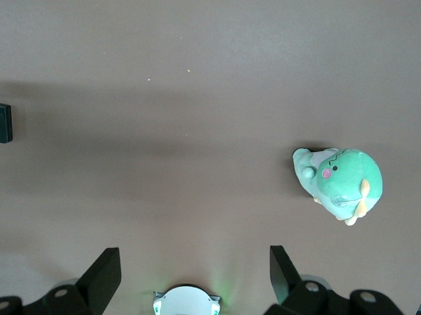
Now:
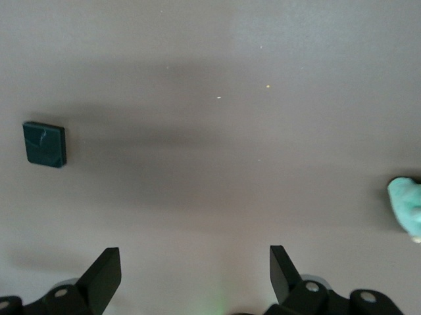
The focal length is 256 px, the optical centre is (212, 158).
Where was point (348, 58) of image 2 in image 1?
[249, 49]
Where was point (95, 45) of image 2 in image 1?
[39, 32]
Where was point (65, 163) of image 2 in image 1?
[11, 139]
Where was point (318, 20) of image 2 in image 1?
[223, 18]
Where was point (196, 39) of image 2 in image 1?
[127, 30]
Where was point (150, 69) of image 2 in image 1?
[90, 55]
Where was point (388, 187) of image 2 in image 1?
[292, 157]
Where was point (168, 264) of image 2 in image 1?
[111, 237]
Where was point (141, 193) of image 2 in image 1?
[84, 168]
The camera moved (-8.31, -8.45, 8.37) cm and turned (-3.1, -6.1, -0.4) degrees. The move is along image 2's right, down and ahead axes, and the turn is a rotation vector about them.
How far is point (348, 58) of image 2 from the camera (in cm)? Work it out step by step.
In image 1: (249, 49)
Lens distortion: small
Without the rotation = (249, 49) rotated by (3.1, 6.1, 0.4) degrees = (280, 30)
Parallax in x = 280 − 348 = -68 px
Pixels from centre = 280 − 212 = 68 px
Depth = (focal length × move right − pixels from centre × move ahead) / parallax = (256 × (-8.31) − 68 × 8.37) / (-68) = (-2127.36 − 569.16) / (-68) = -2696.52 / (-68) = 39.7 cm
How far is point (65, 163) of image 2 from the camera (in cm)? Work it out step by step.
In image 1: (11, 139)
Lens distortion: small
Without the rotation = (11, 139) rotated by (3.1, 6.1, 0.4) degrees = (51, 126)
Parallax in y = 126 − 163 = -37 px
Pixels from centre = 126 − 158 = -32 px
Depth = (focal length × move down − pixels from centre × move ahead) / parallax = (256 × (-8.45) − (-32) × 8.37) / (-37) = (-2163.2 − (-267.84)) / (-37) = -1895.36 / (-37) = 51.2 cm
